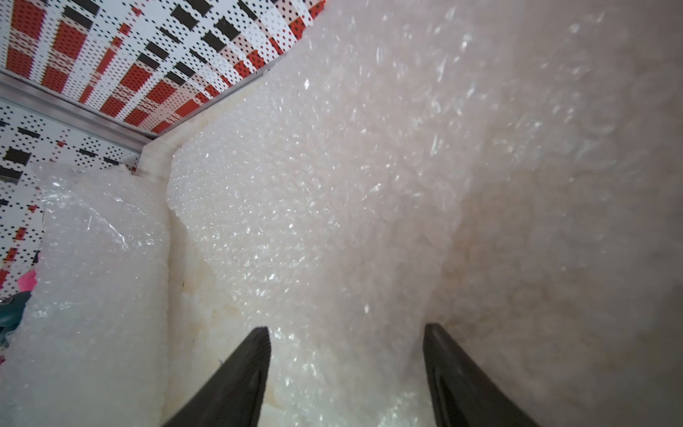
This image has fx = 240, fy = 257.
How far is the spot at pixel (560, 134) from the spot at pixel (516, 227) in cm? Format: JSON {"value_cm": 3.9}
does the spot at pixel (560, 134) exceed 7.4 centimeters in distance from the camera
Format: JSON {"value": true}
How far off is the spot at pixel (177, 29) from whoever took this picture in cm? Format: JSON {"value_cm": 29.5}
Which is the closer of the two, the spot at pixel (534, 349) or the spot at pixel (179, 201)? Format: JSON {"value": "spot at pixel (534, 349)"}
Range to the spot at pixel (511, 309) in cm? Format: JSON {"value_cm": 9.2}
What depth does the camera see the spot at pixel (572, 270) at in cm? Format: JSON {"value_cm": 8.5}
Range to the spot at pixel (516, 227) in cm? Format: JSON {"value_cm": 9.8}
